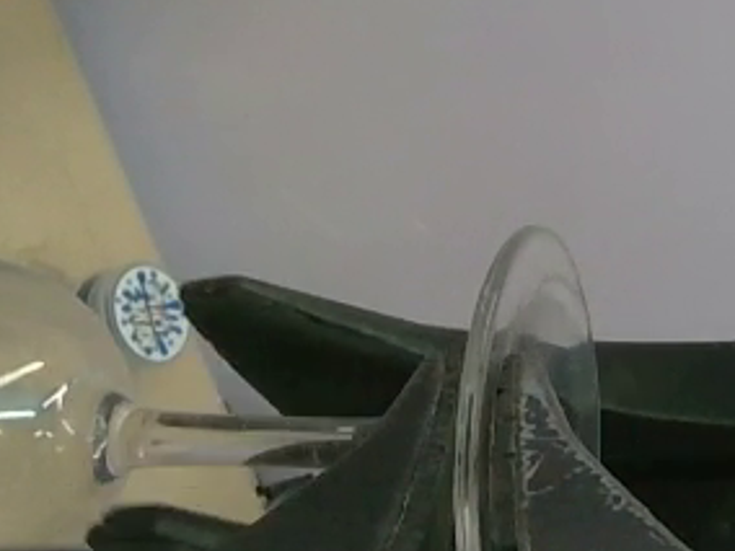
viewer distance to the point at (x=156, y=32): 29.2 in.
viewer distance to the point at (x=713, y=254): 25.4 in.
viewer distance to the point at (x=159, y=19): 29.0 in.
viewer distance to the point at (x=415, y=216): 28.1 in.
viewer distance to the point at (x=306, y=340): 7.2 in.
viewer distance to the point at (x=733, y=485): 7.8 in.
